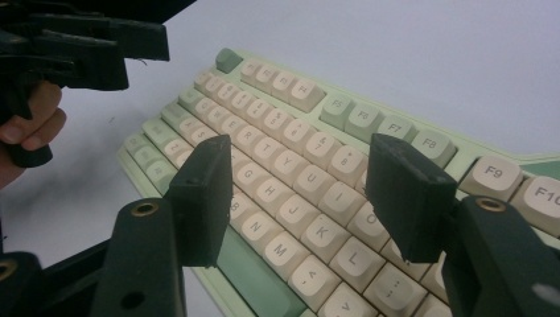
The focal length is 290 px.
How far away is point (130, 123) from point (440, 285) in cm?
29.5

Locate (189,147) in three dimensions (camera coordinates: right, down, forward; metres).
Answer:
(-0.063, -0.008, 0.201)

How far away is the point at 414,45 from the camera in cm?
24.0

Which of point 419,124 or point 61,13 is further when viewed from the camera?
point 61,13

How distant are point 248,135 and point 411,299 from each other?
0.409ft

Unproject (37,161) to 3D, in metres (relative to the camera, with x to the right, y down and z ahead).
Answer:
(-0.192, 0.003, 0.226)

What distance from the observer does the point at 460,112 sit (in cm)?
18.8

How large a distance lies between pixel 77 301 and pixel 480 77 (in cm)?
24.7

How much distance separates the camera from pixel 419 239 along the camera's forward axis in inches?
3.00

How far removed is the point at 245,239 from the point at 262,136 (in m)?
0.066

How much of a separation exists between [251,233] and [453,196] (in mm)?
98

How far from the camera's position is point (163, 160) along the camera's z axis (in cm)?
20.1

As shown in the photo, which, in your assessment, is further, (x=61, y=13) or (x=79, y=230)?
(x=79, y=230)

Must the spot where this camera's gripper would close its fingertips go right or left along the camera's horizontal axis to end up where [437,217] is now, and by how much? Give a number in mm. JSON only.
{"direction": "right", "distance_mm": 32}

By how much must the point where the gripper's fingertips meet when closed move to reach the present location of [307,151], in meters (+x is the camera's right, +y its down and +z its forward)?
(0.007, -0.011, 0.049)

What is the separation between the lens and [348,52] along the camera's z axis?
26.0 cm

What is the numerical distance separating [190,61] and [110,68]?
7.90 inches

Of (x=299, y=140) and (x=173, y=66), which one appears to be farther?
(x=173, y=66)

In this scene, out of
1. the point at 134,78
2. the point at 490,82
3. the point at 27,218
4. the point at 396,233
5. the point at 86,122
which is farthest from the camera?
the point at 134,78

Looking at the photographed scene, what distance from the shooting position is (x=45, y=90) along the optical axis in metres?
0.206

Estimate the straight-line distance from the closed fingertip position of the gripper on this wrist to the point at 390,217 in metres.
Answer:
0.037

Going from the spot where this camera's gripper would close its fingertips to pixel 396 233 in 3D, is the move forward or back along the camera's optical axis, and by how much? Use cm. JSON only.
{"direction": "back", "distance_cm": 2.8}

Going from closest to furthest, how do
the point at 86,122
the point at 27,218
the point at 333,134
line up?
the point at 333,134, the point at 27,218, the point at 86,122

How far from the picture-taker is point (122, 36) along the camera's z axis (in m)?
0.193

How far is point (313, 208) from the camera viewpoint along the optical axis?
0.144 m

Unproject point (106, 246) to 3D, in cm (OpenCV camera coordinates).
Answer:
(-4.3, 2.2, 7.1)

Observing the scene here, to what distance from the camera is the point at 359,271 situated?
11.9 cm
